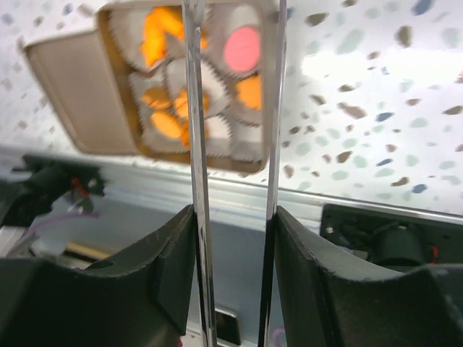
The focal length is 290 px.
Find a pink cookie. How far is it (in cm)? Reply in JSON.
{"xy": [241, 50], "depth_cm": 29.4}
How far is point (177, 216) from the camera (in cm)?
12.6
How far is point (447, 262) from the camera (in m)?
0.36
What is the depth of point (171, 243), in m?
0.09
